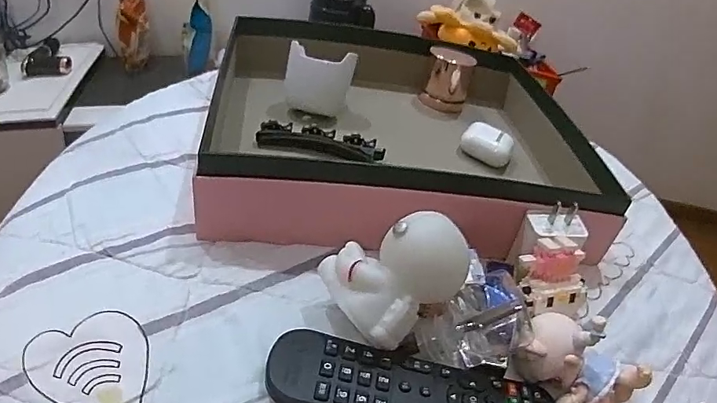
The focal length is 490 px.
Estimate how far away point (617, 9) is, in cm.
104.9
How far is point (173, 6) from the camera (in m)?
1.066
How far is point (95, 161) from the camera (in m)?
0.319
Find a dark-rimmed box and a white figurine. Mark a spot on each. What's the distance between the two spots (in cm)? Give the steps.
Dark-rimmed box: at (253, 193), depth ≈ 25.8 cm
White figurine: at (418, 268), depth ≈ 21.2 cm
Offset in the image plane ≈ 8.7 cm
Depth offset = 25.8 - 21.2 = 4.6 cm
Distance = √(offset in the image plane² + depth offset²) = √(8.7² + 4.6²) = 9.8 cm
